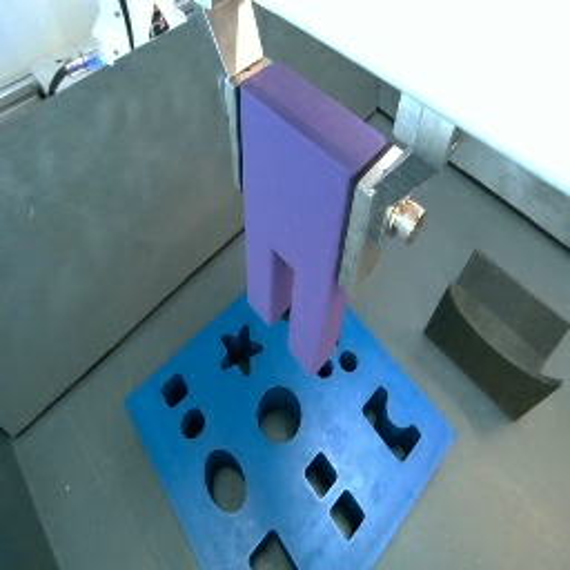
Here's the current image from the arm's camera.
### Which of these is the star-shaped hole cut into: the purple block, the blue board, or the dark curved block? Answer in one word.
Board

### The blue board at (390, 479) is less than 29 in from camera, true? Reply YES or NO.
YES

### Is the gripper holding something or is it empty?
The gripper is holding a purple block between its two metal jaws.

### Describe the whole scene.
A metal gripper holds a purple block with a slot in its lower end above a blue board full of shaped holes. A dark block with a curved face sits on the grey surface to the right. Grey panels stand around the work area, and some equipment with cables can be seen at the top left.

